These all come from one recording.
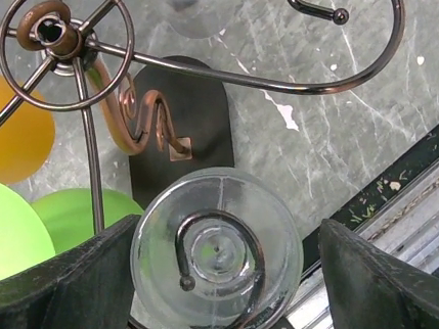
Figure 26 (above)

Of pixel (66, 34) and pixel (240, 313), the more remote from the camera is pixel (66, 34).
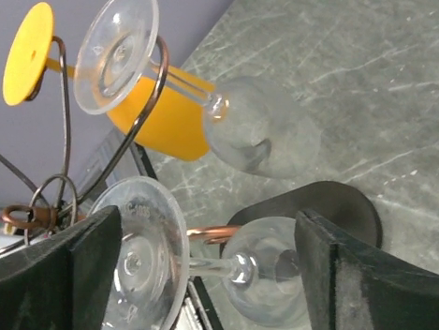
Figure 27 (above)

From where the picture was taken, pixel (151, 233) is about 0.139 m away.
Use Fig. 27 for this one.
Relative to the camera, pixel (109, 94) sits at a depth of 0.182 m.
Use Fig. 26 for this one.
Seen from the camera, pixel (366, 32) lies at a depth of 0.483 m.
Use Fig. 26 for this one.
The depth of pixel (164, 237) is 0.131 m.
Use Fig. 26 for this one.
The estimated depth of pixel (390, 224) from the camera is 0.466 m.
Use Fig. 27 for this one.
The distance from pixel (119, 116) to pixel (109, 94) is 0.124 m.
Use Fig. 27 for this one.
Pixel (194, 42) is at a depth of 0.684 m.
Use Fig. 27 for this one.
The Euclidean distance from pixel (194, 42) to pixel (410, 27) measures 0.382 m.
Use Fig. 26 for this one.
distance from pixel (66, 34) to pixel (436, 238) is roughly 0.455 m
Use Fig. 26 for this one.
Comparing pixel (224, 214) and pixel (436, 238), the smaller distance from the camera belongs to pixel (224, 214).
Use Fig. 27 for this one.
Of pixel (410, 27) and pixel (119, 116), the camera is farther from pixel (410, 27).
